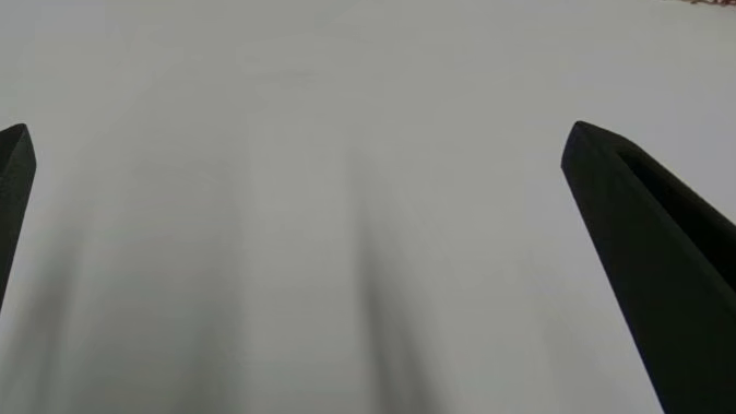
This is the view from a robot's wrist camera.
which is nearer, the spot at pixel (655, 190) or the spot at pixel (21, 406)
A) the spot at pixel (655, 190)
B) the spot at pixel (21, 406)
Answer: A
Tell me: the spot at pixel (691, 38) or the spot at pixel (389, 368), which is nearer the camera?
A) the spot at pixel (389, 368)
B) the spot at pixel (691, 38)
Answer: A
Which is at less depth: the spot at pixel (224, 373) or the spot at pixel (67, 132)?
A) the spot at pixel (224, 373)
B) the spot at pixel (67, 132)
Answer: A
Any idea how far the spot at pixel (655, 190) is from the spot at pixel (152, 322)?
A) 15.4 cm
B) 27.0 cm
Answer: A
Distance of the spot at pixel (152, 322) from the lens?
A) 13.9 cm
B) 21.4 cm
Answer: B
